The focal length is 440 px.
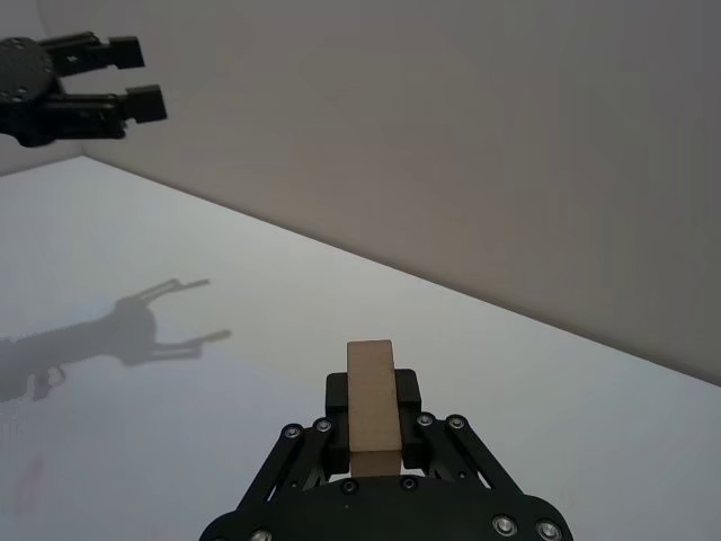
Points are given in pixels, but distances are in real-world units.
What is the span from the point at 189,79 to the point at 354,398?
51.7cm

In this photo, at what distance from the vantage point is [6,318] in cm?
39.3

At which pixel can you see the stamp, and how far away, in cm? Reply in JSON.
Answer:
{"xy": [372, 407], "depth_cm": 15.0}

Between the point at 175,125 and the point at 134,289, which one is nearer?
the point at 134,289

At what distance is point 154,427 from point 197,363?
63 millimetres

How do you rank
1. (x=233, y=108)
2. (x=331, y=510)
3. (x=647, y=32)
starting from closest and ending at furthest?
(x=331, y=510)
(x=647, y=32)
(x=233, y=108)

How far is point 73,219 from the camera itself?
546 mm

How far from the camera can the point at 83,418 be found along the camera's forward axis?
31.0 cm

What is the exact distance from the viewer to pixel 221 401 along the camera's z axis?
12.99 inches

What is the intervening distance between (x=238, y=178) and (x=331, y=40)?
0.717ft

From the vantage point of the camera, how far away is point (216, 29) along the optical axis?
19.02 inches

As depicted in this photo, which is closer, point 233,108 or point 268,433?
point 268,433

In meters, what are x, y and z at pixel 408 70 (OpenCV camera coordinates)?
(0.040, -0.178, 0.393)

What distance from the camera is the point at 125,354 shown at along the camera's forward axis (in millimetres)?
363

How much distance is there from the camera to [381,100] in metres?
0.417

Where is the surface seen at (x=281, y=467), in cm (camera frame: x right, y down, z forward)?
(-2.3, 5.6, 12.5)

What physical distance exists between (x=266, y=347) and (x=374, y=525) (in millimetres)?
294

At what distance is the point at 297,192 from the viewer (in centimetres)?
51.8
